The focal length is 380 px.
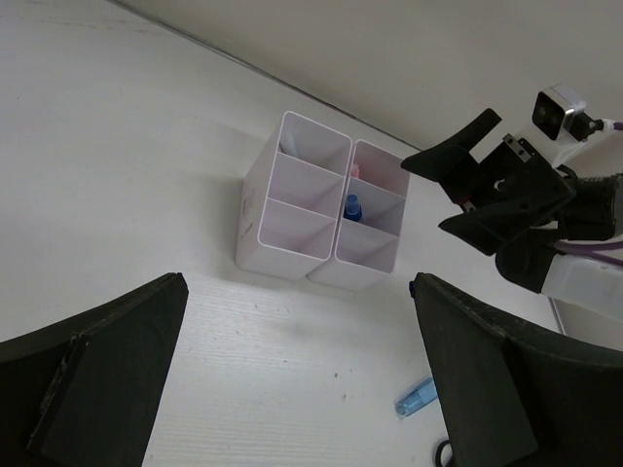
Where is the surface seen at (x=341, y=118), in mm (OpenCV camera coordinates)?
(52, -230, 726)

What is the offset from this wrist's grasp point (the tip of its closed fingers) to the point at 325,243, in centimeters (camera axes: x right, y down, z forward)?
(2.0, -1.0, 31.5)

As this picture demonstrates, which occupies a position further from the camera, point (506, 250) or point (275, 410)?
point (506, 250)

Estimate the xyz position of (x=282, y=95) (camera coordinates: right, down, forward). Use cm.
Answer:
(-5.5, -25.0, 66.5)

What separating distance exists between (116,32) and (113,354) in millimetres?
590

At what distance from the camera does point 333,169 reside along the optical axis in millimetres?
492

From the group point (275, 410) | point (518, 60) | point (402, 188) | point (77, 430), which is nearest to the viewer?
point (77, 430)

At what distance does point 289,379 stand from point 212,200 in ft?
0.792

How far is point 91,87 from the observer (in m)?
0.474

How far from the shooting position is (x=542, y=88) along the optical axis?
706mm

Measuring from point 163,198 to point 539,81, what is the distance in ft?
2.253

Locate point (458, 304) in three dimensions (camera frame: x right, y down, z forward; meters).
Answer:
(0.041, 0.018, 0.107)

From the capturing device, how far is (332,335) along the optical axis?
1.623ft

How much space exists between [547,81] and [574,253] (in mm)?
436

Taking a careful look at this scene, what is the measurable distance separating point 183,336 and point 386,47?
0.557 m

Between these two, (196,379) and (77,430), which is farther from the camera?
(196,379)

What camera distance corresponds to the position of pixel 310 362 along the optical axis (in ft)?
1.509

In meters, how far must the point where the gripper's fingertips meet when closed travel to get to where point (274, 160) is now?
0.299

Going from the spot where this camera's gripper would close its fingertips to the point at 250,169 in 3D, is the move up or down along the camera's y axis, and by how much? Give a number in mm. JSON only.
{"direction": "up", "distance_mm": 109}

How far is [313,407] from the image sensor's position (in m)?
0.436

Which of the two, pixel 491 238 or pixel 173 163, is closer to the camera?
pixel 491 238

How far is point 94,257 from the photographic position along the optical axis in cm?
38.8

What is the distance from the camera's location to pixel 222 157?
1.749 ft

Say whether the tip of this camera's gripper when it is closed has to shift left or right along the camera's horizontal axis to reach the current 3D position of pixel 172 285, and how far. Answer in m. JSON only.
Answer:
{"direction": "left", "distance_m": 0.045}

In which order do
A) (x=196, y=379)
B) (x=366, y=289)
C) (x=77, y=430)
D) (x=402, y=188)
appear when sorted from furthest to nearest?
(x=366, y=289) > (x=402, y=188) > (x=196, y=379) > (x=77, y=430)

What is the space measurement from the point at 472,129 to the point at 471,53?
0.311 m

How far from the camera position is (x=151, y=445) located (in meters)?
0.341
